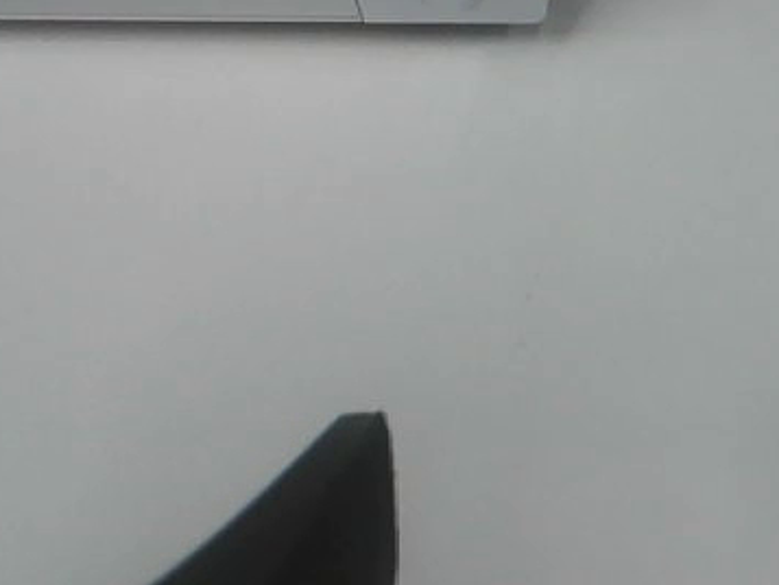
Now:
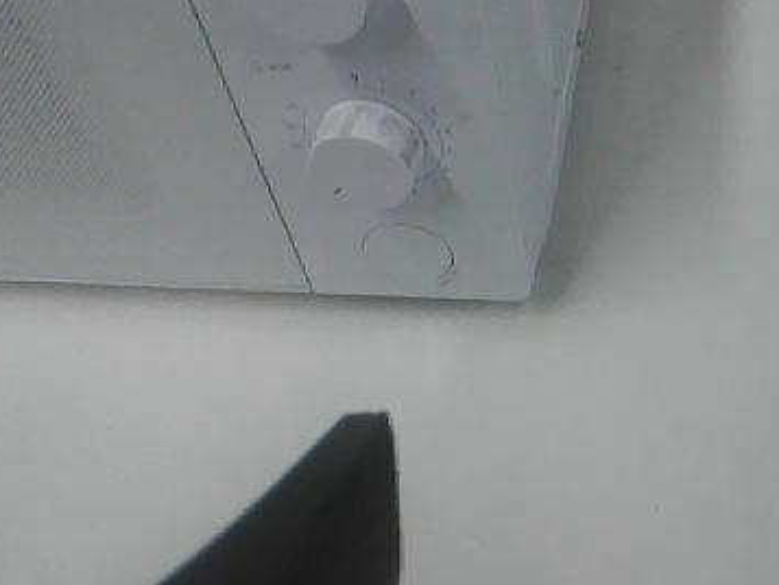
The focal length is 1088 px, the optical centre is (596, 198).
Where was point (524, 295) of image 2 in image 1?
[541, 18]
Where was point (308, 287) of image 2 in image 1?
[359, 16]
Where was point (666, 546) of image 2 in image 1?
[657, 196]
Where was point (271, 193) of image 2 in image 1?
out of view
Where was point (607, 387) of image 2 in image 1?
[610, 93]
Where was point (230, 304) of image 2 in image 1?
[292, 43]
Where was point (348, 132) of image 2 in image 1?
out of view
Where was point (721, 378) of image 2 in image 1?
[704, 84]
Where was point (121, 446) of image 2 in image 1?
[209, 141]
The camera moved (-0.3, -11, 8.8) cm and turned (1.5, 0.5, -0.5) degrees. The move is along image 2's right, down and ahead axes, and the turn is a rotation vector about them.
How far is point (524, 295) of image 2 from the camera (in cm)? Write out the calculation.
Match in image 1: (541, 18)
Lens distortion: small
Without the rotation = (541, 18) rotated by (-1.5, -0.5, 0.5) degrees = (533, 47)
Shift in y = 47 − 295 = -248 px
Pixels from centre = 47 − 198 = -151 px
Depth = (focal length × move down − pixels from centre × move ahead) / shift = (1088 × (-11) − (-151) × 8.8) / (-248) = (-11968 − (-1328.8)) / (-248) = -10639.2 / (-248) = 42.9 cm
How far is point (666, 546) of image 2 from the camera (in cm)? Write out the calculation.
Match in image 1: (657, 196)
Lens distortion: small
Without the rotation = (657, 196) rotated by (-1.5, -0.5, 0.5) degrees = (647, 225)
Shift in y = 225 − 546 = -321 px
Pixels from centre = 225 − 198 = 27 px
Depth = (focal length × move down − pixels from centre × move ahead) / shift = (1088 × (-11) − 27 × 8.8) / (-321) = (-11968 − 237.6) / (-321) = -12205.6 / (-321) = 38.0 cm
